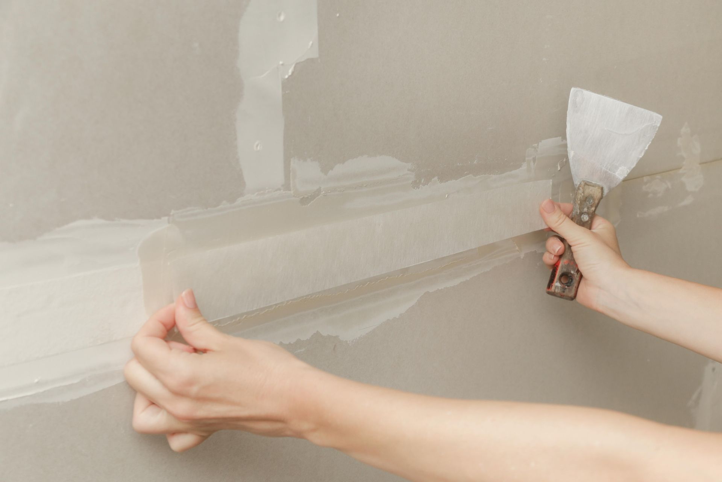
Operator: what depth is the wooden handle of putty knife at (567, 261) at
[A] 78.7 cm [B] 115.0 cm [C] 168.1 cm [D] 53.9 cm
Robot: [A] 78.7 cm
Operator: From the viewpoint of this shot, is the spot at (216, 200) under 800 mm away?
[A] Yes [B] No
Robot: [A] Yes
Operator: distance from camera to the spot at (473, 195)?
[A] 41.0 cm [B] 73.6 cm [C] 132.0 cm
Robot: [B] 73.6 cm
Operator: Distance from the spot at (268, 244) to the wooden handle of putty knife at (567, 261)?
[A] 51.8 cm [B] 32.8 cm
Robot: [B] 32.8 cm
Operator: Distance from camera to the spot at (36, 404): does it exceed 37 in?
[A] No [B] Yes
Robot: [A] No
